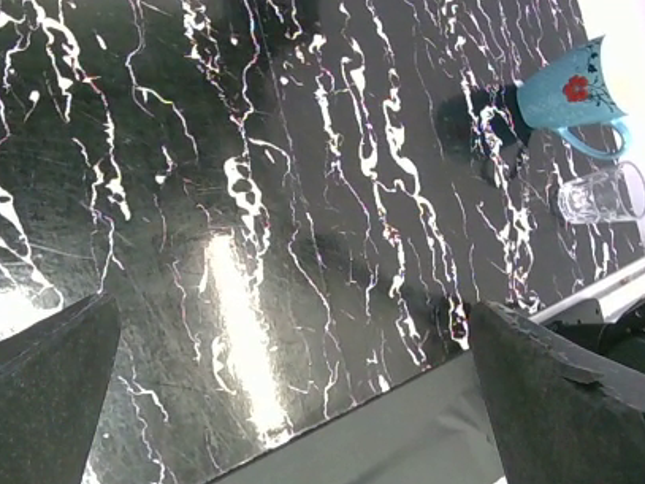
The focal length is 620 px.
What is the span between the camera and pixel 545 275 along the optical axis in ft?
2.157

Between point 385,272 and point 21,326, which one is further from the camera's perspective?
point 385,272

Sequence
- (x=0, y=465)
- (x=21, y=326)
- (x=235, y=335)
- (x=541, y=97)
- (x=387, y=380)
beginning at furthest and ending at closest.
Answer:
(x=541, y=97)
(x=387, y=380)
(x=235, y=335)
(x=21, y=326)
(x=0, y=465)

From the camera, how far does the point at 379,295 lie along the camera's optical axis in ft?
1.667

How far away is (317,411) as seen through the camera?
45.4cm

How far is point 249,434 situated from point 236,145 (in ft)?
0.659

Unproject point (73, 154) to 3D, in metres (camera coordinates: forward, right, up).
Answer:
(0.369, -0.152, 0.053)

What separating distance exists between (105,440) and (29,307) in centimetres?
8.9

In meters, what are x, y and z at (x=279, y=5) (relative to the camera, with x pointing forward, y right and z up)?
(0.485, -0.034, 0.188)

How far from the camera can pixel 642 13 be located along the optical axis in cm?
78.6

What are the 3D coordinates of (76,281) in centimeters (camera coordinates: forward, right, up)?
(36.1, -14.6, -2.3)

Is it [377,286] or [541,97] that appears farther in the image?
[541,97]

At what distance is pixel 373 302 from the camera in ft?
1.647

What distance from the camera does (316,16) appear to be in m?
0.508

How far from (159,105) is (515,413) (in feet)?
1.132

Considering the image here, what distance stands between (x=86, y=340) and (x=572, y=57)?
604mm

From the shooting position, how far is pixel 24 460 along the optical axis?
0.319ft

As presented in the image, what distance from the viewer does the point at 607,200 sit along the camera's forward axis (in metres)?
0.671

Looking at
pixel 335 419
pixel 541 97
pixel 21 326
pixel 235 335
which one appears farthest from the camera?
pixel 541 97

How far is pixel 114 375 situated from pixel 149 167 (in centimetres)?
13.3

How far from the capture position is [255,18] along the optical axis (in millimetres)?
470

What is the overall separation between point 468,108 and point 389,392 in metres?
0.293
